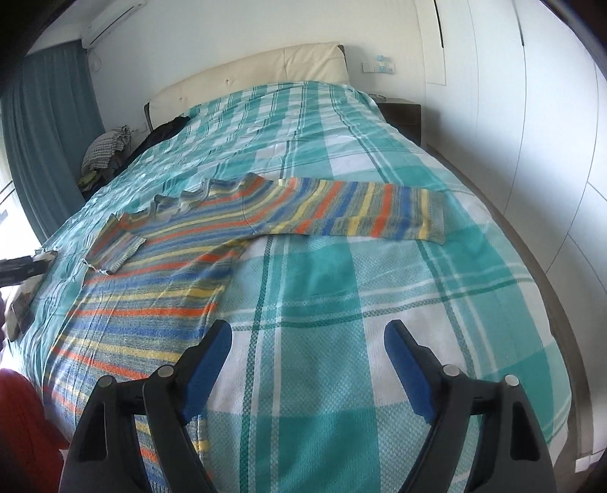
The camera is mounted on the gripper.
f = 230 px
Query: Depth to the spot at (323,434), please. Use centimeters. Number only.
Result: 13.0
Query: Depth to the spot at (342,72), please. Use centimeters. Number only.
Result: 119.4
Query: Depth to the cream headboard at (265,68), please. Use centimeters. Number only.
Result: 117.3
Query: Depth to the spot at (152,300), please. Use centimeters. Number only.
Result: 24.4
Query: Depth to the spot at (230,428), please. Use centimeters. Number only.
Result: 13.8
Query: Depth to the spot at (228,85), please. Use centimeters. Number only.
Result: 123.6
